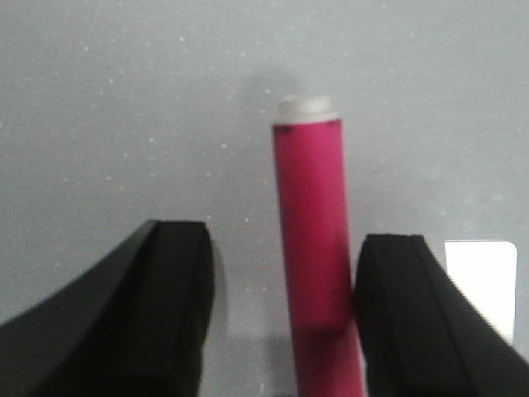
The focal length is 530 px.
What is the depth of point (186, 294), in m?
0.091
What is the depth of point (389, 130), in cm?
12.8
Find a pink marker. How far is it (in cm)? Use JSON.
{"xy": [309, 155], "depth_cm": 10.4}
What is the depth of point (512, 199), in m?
0.132
